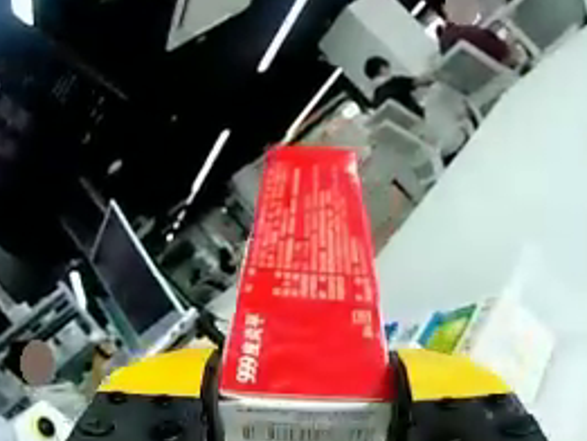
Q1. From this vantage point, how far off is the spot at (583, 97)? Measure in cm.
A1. 55.2 cm

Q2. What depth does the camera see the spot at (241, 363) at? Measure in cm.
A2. 10.8 cm

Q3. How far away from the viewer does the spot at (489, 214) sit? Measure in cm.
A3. 54.2 cm

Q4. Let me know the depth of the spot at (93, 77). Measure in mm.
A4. 775 mm

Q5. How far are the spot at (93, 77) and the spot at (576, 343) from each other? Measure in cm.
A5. 81.8 cm

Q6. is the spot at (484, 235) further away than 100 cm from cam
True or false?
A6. False

